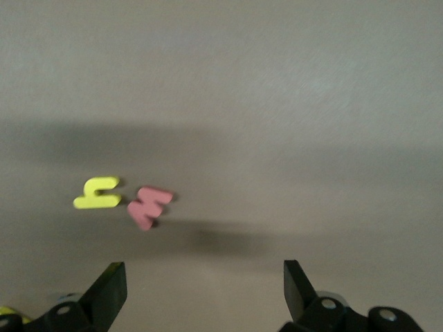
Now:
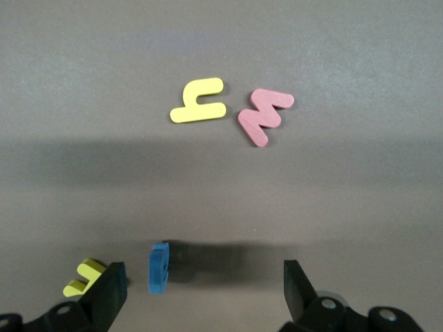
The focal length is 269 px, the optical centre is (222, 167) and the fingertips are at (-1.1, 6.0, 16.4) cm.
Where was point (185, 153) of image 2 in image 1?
[85, 231]
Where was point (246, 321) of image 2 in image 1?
out of view
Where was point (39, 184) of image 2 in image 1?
out of view
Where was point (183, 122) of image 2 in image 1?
[83, 209]
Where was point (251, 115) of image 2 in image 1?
[137, 206]
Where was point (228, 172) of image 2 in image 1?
[120, 247]
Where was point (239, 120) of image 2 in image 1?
[128, 209]
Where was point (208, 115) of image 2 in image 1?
[103, 205]
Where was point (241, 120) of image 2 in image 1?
[130, 210]
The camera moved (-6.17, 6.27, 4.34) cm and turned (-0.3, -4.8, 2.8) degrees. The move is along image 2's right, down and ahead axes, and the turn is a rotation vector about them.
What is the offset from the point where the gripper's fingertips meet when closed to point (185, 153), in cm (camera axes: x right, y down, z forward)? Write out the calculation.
Same point in image 1: (85, 231)
Lens distortion: small
Corrected for the turn = (85, 231) rotated by (0.3, 4.8, -2.8) degrees = (115, 233)
Parallax in y = 233 - 153 = 80 px
Pixels from centre = 233 - 167 = 66 px
Depth = (focal length × move down - pixels from centre × move ahead) / parallax = (269 × 6.27 - 66 × 4.34) / 80 = (1686.63 - 286.44) / 80 = 1400.19 / 80 = 17.5 cm
Right of the camera = (x - centre x) × depth / focal length = (185 - 222) × 17.5 / 269 = -2.4 cm
Down from the camera = (y - centre y) × depth / focal length = (153 - 167) × 17.5 / 269 = -0.9 cm
From the fingertips = (right, down, depth) - fingertips = (-2.4, -0.9, 17.5) - (-1.1, 6.0, 16.4) = (-1.3, -6.9, 1.1) cm
Would the fingertips close on that exact spot? no
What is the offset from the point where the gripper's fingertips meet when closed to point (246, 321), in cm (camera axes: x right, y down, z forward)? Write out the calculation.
Same point in image 1: out of view, so can't triangulate
Depth ≈ 19.3 cm
Right of the camera ≈ 1.7 cm
Down from the camera ≈ 11.2 cm
From the fingertips = (right, down, depth) - fingertips = (1.7, 11.2, 19.3) - (-1.1, 6.0, 16.4) = (2.8, 5.2, 2.9) cm
Would the fingertips close on that exact spot? no
